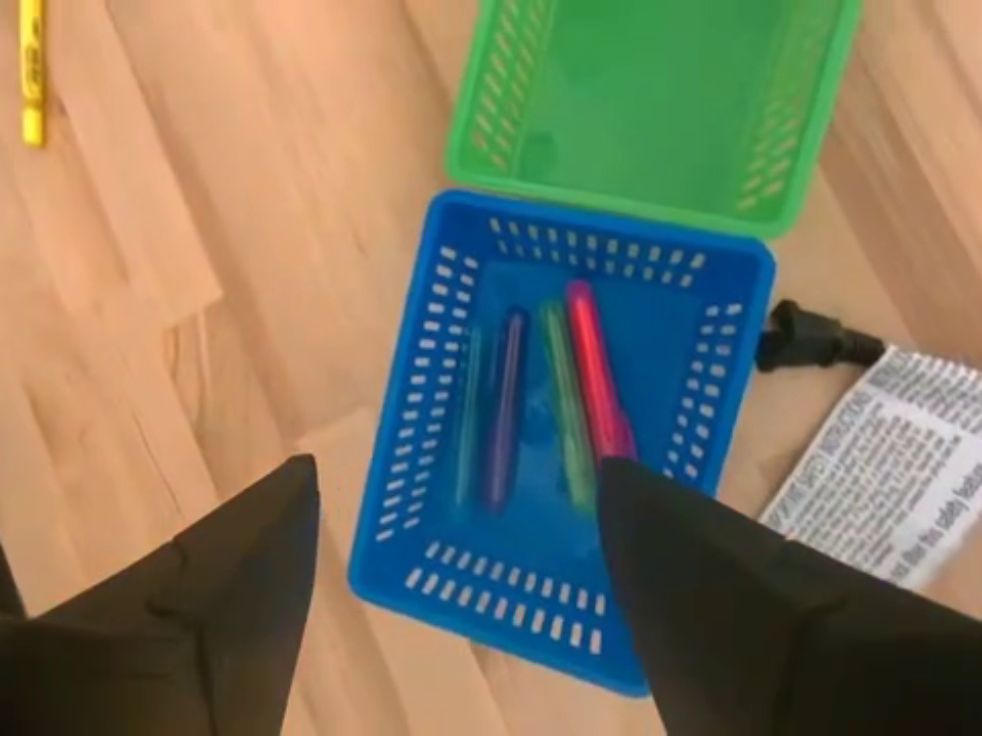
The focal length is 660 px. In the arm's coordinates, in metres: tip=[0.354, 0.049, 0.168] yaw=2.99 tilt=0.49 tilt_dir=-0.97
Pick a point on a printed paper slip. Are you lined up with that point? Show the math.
Printed paper slip: at (897, 471)
Going straight down, the gripper lands at: (570, 412)
Gap right in the image ≈ 0.116 m
Gap up in the image ≈ -0.019 m
Image right, in the arm's axes = (cos(yaw), sin(yaw)) = (cos(2.99), sin(2.99)) = (-0.989, 0.151)
Image up, in the arm's axes = (-sin(yaw), cos(yaw)) = (-0.151, -0.989)
Move = gap right · image right + gap up · image up = 0.116 · (-0.989, 0.151) + (-0.019) · (-0.151, -0.989) = (-0.112, 0.036) m
Goal = tip + move = (0.354, 0.049) + (-0.112, 0.036) = (0.242, 0.085) m
Length of the move = √((-0.112)² + 0.036²) = 0.118 m
Lined up (within 0.02 m)? 0.118 ≥ 0.02, so no
